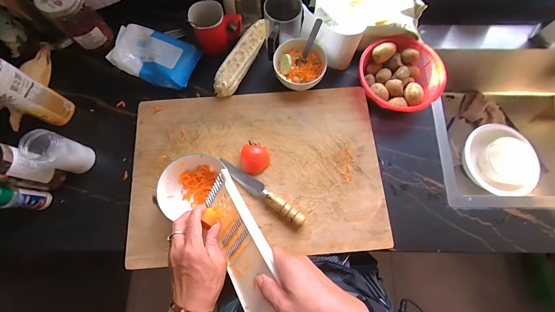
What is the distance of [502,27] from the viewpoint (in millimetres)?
685

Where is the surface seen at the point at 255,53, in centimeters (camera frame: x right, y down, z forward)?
(-4.9, -23.5, 57.6)

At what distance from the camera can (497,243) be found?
1.598 feet

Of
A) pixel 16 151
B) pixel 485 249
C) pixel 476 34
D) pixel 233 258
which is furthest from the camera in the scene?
pixel 476 34

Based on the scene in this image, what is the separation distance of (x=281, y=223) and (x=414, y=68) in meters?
0.445

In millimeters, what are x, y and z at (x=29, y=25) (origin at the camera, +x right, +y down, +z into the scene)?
(-549, -289, 556)

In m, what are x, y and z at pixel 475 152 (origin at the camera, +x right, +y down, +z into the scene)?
(0.555, -0.010, 0.707)

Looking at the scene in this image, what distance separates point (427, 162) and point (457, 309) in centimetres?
101.6

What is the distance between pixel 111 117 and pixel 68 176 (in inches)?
5.78

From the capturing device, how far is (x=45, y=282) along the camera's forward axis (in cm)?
82.2

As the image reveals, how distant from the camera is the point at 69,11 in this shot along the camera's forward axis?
0.510 meters

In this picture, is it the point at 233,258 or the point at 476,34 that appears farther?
the point at 476,34

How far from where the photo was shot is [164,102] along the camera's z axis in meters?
0.553

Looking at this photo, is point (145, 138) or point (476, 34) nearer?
point (145, 138)

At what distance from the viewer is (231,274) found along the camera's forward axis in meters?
0.356

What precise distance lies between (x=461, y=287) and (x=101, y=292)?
1508 mm

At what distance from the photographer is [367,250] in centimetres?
47.0

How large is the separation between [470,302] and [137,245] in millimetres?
1364

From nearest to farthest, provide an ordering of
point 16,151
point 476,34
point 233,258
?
1. point 233,258
2. point 16,151
3. point 476,34

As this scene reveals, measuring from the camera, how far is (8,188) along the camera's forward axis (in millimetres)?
428

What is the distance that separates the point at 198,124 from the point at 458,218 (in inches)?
22.24

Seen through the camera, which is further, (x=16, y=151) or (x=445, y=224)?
(x=445, y=224)

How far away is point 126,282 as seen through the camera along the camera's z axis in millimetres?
1056
